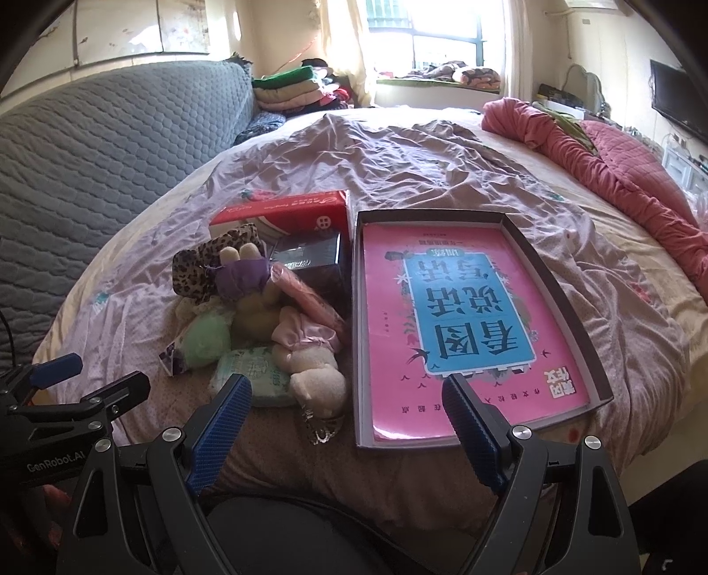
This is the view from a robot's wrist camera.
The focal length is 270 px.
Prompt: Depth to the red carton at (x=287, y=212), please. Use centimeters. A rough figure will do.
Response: 30

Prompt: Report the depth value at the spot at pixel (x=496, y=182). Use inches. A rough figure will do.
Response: 19

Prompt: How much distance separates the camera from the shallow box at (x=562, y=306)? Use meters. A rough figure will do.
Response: 0.23

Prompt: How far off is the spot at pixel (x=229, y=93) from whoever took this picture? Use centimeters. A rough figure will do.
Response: 109

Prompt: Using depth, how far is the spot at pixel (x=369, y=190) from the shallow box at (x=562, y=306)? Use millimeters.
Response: 404

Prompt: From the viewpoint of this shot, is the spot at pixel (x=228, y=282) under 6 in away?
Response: No

